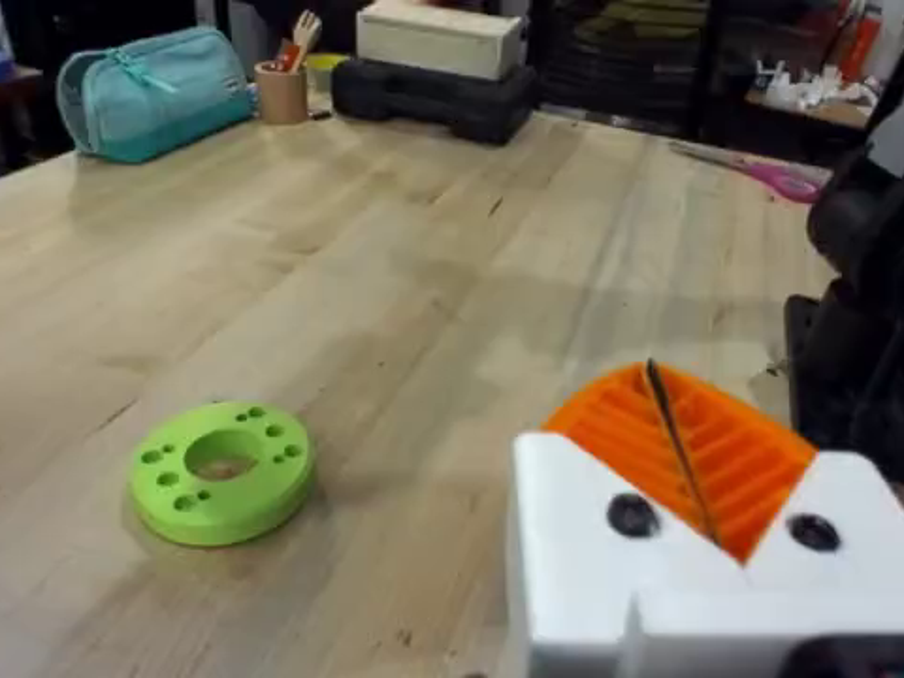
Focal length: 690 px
Hey, how wide's the teal pouch? Reply in plain English.
Answer: The physical width of the teal pouch comes out to 0.108 m.
